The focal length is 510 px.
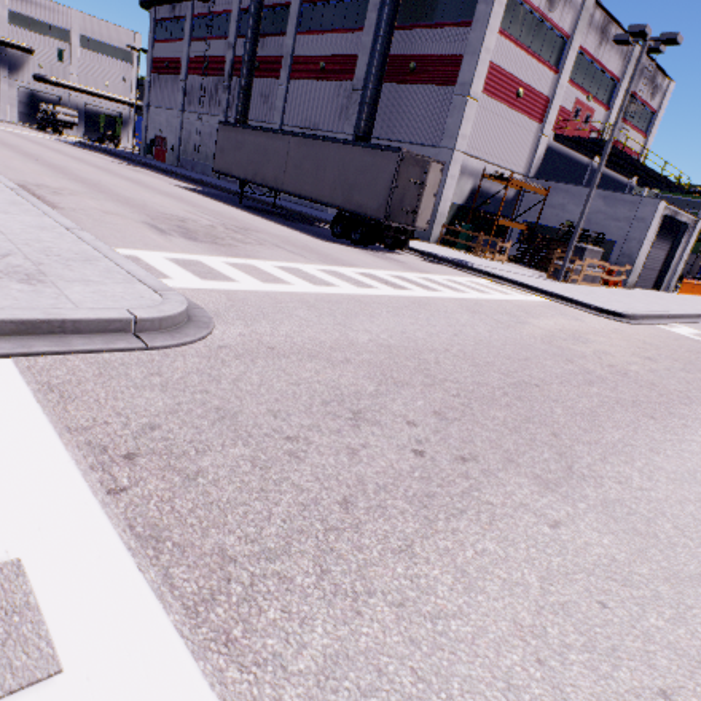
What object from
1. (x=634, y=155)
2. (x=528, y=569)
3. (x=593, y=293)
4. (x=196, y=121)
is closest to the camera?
(x=528, y=569)

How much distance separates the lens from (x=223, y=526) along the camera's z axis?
3.39 metres

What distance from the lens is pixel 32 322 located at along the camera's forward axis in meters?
5.45

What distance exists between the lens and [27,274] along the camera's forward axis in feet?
22.5

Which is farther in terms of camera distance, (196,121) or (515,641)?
(196,121)

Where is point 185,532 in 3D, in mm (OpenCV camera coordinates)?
(-1072, 1194, 3252)

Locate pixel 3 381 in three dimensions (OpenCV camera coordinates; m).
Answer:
(-3.13, 0.29, 4.58)

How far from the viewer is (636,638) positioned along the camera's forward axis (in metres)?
3.24

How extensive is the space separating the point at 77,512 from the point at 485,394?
17.9ft

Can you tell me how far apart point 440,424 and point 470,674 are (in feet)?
10.8

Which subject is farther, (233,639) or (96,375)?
(96,375)

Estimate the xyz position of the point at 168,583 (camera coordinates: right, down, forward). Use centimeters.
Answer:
(-104, 133, 283)

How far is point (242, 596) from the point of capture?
2.86 meters

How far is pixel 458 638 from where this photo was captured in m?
2.92

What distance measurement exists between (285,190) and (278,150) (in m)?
2.13

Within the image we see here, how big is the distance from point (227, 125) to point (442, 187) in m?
12.7

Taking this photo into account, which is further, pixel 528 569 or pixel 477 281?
pixel 477 281

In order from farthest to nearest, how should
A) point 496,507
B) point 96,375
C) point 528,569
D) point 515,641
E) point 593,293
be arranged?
point 593,293 > point 96,375 > point 496,507 > point 528,569 > point 515,641

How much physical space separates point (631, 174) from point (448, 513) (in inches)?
1848

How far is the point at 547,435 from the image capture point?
246 inches

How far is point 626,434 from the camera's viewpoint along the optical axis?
6950mm

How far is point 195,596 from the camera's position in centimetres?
279

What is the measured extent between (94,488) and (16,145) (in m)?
37.3
